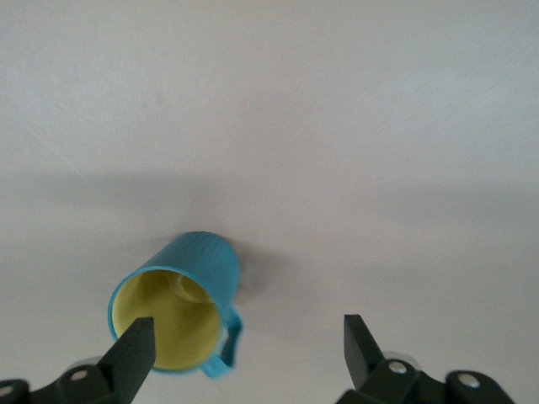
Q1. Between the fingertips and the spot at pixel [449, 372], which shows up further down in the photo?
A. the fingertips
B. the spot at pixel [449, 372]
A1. B

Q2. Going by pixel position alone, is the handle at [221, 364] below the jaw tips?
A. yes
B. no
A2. A

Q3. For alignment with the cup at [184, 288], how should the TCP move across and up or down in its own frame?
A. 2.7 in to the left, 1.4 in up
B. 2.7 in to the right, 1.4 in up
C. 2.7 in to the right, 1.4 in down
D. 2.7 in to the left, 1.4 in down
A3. D

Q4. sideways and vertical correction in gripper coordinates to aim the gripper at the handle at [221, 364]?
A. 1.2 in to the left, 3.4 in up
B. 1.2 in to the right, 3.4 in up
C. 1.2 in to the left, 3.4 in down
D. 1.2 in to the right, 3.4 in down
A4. C

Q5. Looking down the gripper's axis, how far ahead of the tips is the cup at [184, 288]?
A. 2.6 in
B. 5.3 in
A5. B

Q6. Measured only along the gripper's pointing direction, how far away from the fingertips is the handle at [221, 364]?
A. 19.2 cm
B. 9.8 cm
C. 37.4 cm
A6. B

